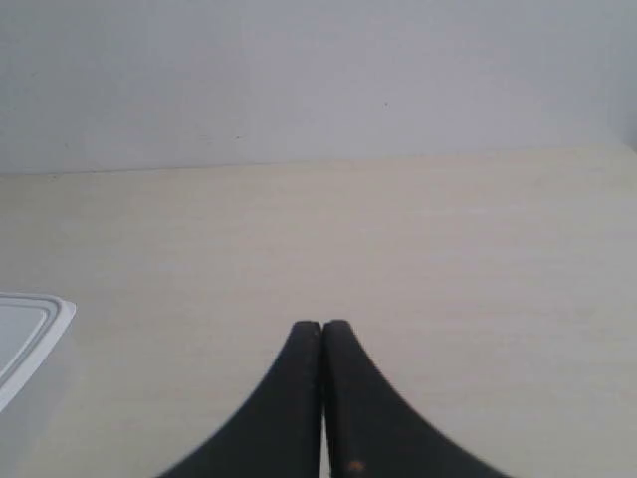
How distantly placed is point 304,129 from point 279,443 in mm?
637

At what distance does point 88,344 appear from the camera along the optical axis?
0.408m

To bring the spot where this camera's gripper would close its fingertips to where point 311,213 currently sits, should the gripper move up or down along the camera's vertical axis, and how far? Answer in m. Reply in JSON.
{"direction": "up", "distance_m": 0.042}

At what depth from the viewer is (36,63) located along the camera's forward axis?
642mm

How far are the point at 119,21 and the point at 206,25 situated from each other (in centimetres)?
10.7

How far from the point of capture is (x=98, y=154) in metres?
0.709

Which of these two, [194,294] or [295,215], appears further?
[295,215]

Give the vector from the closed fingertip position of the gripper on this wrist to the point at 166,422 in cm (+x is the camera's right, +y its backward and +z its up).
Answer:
(-10.4, -21.7, -10.4)

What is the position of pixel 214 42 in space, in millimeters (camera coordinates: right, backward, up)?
(-130, -625, 225)

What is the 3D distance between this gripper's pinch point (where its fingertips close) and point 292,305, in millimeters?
319

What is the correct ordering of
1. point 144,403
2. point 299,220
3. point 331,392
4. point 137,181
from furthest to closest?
1. point 137,181
2. point 299,220
3. point 144,403
4. point 331,392

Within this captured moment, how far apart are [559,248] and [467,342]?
176mm

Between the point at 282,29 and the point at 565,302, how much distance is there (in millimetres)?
444

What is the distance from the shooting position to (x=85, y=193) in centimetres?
65.8

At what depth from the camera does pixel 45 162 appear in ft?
2.351

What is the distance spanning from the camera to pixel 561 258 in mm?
475

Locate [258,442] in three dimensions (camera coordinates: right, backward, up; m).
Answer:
(-0.008, -0.068, -0.030)

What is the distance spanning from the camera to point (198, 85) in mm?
654

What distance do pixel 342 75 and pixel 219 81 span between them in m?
0.163

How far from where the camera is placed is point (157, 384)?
366 mm

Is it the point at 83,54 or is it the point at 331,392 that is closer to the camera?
the point at 331,392

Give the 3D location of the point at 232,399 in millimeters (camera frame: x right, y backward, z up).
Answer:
(-60, -351, -127)

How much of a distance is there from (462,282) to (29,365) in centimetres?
34.5

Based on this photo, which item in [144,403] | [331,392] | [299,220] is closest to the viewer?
[331,392]

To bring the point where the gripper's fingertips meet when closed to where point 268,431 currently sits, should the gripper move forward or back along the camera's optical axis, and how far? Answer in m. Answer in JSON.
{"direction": "back", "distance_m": 0.049}

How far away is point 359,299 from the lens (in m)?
0.439
